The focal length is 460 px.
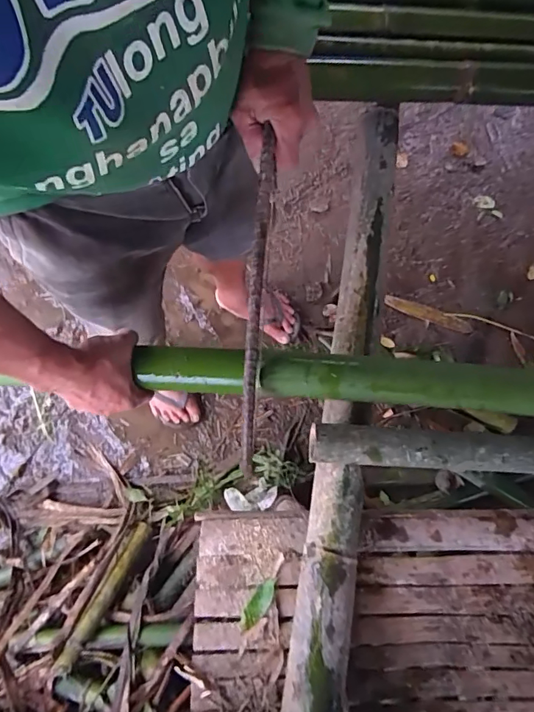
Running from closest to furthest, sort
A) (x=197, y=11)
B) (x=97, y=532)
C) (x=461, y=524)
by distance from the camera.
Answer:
(x=197, y=11)
(x=461, y=524)
(x=97, y=532)

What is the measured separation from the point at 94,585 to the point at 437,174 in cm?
135.5

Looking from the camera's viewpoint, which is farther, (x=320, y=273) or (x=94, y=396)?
(x=320, y=273)

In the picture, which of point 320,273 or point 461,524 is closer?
point 461,524

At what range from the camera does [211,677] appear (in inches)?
20.20

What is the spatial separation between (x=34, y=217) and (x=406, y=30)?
599 millimetres

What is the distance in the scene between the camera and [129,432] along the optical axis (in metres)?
1.17

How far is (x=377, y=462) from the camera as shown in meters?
0.49

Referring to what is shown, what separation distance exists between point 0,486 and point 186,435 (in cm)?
47.3

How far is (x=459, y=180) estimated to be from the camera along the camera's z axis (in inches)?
52.51

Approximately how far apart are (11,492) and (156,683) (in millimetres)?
585

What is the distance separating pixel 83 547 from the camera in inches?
40.81

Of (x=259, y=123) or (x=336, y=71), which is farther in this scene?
(x=336, y=71)

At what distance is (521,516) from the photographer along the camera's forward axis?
57.3 centimetres

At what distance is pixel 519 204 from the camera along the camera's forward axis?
131.9 centimetres

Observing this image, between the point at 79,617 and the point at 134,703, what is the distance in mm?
186

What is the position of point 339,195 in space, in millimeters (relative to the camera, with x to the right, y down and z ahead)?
(205, -453, 1303)

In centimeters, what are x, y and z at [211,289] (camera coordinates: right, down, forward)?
(-15.0, -18.2, 125.1)

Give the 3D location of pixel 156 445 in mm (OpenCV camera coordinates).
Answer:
(-279, 227, 1161)

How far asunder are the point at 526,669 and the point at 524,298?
983 mm

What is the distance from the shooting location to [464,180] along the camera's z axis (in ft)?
4.37

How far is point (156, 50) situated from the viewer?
273 mm

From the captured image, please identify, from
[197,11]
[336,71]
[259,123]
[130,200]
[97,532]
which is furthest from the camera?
[97,532]
